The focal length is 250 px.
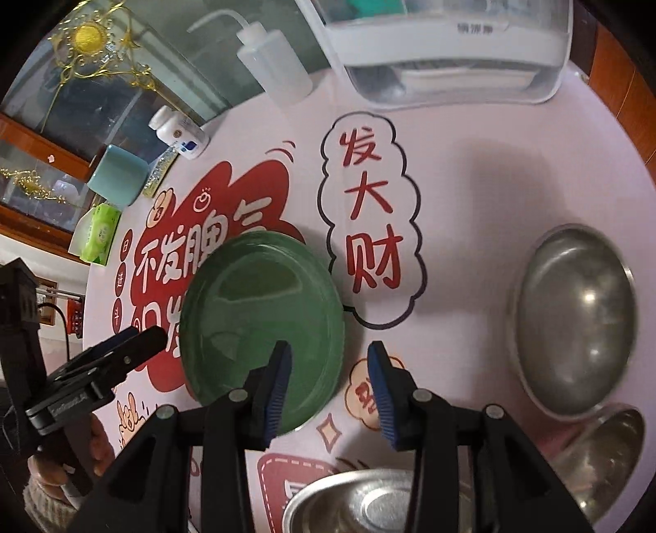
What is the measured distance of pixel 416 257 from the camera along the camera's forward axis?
7.06 inches

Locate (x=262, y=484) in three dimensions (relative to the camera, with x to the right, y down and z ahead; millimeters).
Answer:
(-65, 199, 180)

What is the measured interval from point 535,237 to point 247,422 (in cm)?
22.0

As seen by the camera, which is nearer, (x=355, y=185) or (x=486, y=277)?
(x=486, y=277)

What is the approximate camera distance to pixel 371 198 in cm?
20.3

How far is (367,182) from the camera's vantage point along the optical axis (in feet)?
0.678

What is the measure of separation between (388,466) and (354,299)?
13.6 centimetres

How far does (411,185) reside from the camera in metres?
0.192

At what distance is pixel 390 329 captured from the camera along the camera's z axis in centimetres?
17.5

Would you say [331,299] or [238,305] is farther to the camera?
[238,305]

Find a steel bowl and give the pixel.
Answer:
[574, 320]

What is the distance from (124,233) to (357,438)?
0.535 meters

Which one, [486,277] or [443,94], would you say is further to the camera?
[443,94]

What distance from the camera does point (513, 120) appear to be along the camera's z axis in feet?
0.540

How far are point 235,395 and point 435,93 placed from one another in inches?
11.30

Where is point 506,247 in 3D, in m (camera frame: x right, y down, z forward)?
(0.135, -0.026, 0.155)

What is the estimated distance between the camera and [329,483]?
116mm

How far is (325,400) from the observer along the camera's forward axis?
0.161 meters
